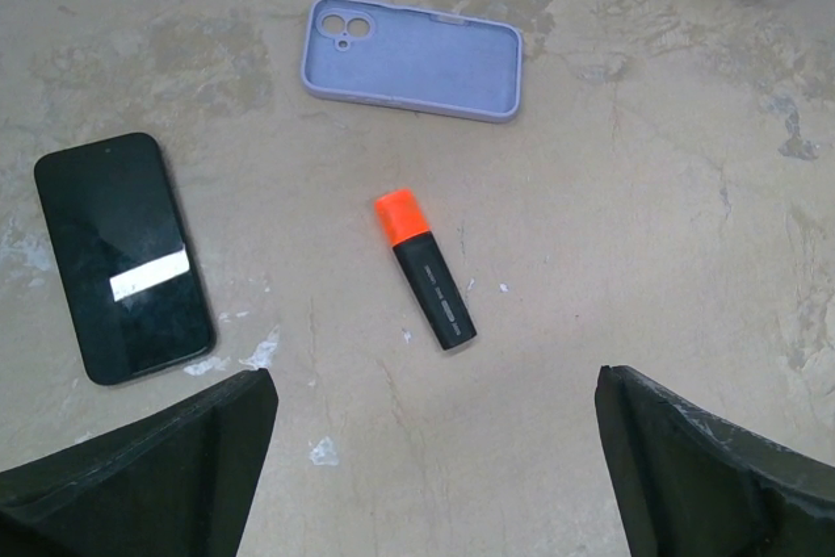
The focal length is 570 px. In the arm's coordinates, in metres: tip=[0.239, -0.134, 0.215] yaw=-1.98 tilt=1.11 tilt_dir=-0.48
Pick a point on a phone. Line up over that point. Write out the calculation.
Phone: at (126, 256)
Going straight down, the gripper lands at: (402, 416)
Offset right in the image: about -0.166 m
Offset up in the image: about 0.088 m
Image right, in the arm's axes = (cos(yaw), sin(yaw)) = (cos(-1.98), sin(-1.98)) = (-0.398, -0.917)
Image up, in the arm's axes = (-sin(yaw), cos(yaw)) = (0.917, -0.398)
Move = offset right * image right + offset up * image up = -0.166 * (-0.398, -0.917) + 0.088 * (0.917, -0.398) = (0.147, 0.117) m
Goal = tip + move = (0.239, -0.134) + (0.147, 0.117) = (0.386, -0.017) m
Length of the move = sqrt(0.147^2 + 0.117^2) = 0.188 m
Lined up before the move (within 0.02 m)? 0.188 >= 0.02, so no
